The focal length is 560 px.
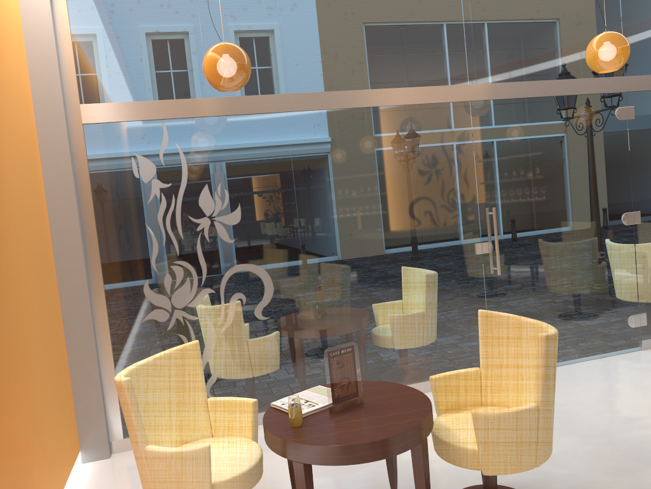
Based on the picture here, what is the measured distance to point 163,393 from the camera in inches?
125

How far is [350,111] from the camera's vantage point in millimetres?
4673

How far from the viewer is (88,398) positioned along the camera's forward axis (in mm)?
4182

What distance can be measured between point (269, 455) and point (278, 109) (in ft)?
8.63

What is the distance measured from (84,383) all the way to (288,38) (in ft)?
10.1

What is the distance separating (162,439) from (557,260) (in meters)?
3.83

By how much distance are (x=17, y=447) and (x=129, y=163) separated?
7.12 ft

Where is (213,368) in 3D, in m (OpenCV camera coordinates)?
(-0.89, 0.98, 4.49)

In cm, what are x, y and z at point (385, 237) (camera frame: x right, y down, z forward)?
(51, -6, 480)

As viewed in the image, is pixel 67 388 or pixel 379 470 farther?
pixel 67 388

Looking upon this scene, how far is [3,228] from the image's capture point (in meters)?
3.00

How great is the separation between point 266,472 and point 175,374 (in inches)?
41.1

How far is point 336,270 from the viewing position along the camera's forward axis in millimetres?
4705

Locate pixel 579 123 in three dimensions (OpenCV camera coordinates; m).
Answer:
(2.35, -1.12, 5.23)

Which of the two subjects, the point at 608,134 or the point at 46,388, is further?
the point at 608,134

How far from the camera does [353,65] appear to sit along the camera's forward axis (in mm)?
4662

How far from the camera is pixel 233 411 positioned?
3257 mm

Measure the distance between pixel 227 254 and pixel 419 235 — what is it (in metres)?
1.65

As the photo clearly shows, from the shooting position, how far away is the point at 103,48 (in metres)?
4.18

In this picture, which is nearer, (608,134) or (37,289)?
(37,289)

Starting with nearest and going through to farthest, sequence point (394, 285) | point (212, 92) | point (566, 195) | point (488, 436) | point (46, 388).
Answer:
1. point (488, 436)
2. point (46, 388)
3. point (212, 92)
4. point (394, 285)
5. point (566, 195)

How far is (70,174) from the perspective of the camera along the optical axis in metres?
4.08

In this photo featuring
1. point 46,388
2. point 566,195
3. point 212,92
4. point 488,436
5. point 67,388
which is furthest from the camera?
point 566,195
